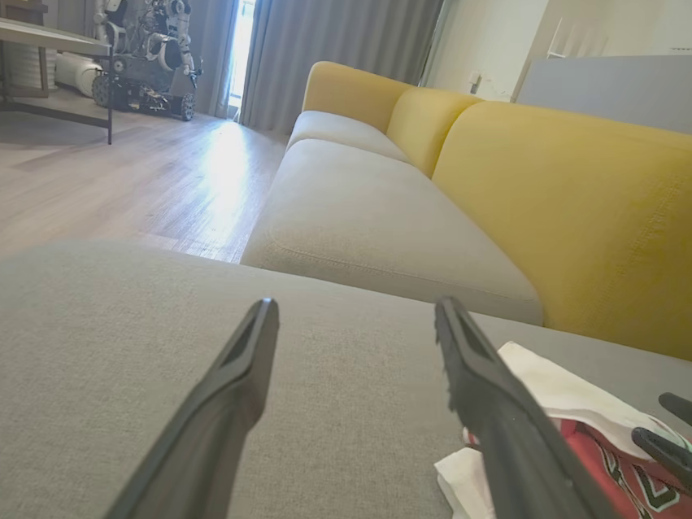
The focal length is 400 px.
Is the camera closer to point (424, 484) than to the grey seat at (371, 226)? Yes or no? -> yes
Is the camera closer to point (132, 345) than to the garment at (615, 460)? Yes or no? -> no
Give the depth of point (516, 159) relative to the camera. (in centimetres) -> About 103.6 cm.
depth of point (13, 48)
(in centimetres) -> It's roughly 240.4 cm from the lens.
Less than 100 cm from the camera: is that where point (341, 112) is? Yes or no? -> no
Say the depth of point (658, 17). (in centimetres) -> Point (658, 17) sits about 139.5 cm away.
